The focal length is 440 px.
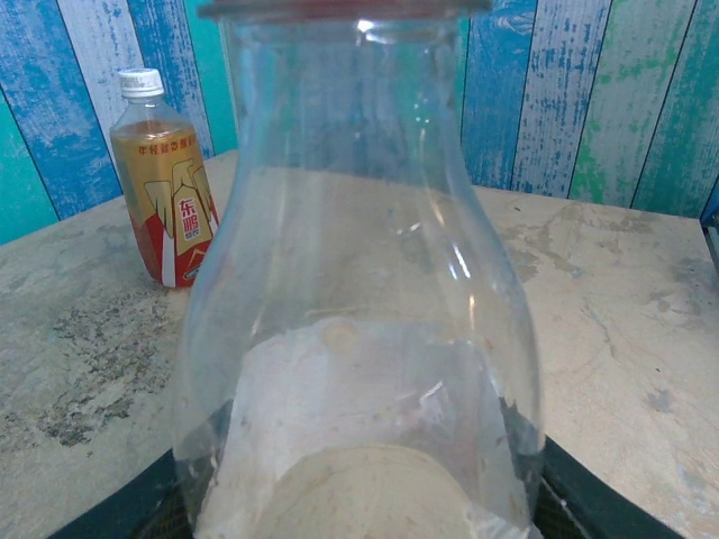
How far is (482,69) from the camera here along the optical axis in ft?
1.944

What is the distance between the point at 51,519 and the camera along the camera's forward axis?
0.227 metres

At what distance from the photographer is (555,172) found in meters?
0.615

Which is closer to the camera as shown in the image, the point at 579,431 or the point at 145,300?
the point at 579,431

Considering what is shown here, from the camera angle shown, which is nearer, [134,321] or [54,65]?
[134,321]

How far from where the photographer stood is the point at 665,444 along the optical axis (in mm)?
258

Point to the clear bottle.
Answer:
[360,281]

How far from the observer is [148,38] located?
616 millimetres

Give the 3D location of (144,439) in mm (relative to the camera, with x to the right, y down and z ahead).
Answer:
(-133, 104, 267)

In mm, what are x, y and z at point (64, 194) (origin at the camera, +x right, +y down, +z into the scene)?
(-381, -97, 558)

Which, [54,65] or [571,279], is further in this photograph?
[54,65]

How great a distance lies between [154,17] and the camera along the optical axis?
0.617 m

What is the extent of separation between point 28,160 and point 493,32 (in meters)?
0.595

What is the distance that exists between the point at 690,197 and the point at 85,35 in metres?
0.791

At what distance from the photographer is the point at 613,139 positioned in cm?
56.1

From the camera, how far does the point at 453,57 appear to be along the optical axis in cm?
60.4

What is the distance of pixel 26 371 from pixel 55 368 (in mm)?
21

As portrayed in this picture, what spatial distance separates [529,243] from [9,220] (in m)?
0.595
